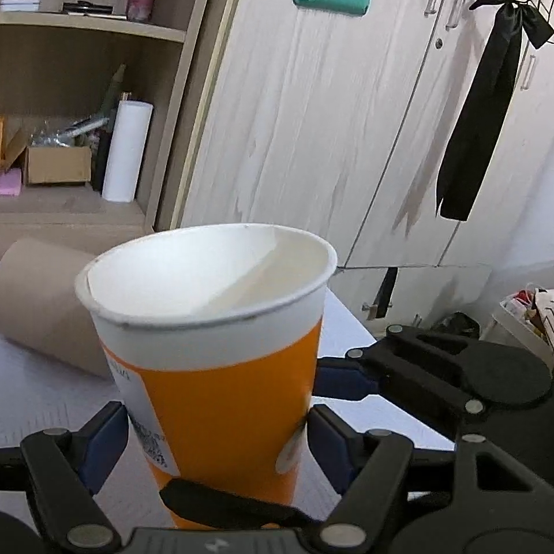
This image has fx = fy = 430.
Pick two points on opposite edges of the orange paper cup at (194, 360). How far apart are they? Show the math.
Real span ≈ 8.9 cm
Edge pixels: (179, 476), (212, 226)
Apparent span = √((212 − 179)² + (476 − 226)²) = 252 px
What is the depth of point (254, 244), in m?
0.154
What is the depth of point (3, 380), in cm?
26.5
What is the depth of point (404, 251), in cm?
91.6
